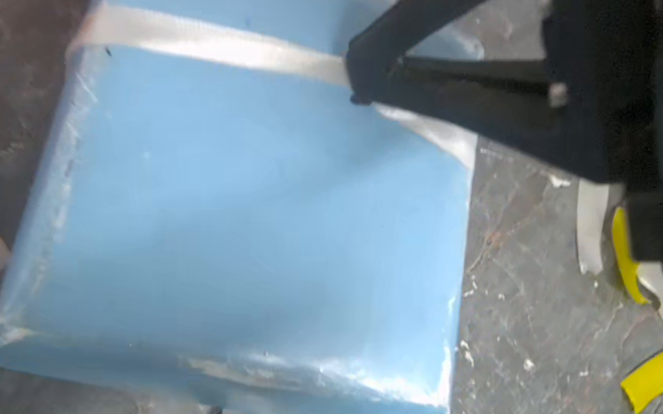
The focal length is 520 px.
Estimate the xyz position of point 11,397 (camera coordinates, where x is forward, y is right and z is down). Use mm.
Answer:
(173, -112, 62)

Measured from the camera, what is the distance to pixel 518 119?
140mm

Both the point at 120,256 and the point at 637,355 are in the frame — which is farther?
the point at 637,355

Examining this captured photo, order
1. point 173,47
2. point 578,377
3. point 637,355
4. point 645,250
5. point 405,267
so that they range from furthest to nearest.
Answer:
point 637,355
point 578,377
point 405,267
point 173,47
point 645,250

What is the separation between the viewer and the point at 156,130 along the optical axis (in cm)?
13.5

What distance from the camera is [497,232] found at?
11.35 inches

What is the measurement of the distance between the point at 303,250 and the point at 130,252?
0.047m

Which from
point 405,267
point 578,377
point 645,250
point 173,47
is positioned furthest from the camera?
point 578,377

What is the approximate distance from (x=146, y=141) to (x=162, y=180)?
0.010 metres

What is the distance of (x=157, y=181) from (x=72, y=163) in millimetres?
21

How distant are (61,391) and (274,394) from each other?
0.092m

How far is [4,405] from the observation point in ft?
0.563

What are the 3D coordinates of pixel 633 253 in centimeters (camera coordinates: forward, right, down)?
(11.0, 6.1, 0.9)

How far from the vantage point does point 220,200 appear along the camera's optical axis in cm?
13.9

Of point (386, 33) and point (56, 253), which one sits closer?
point (56, 253)

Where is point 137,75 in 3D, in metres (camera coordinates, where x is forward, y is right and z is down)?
(0.135, -0.052, -0.033)

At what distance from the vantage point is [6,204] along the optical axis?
7.22 inches

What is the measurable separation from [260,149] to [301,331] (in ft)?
0.161

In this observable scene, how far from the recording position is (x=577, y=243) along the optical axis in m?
0.314

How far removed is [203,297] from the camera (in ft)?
0.434

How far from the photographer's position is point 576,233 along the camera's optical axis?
31.6 centimetres

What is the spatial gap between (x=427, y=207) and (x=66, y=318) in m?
0.109

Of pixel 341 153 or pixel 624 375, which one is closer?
pixel 341 153
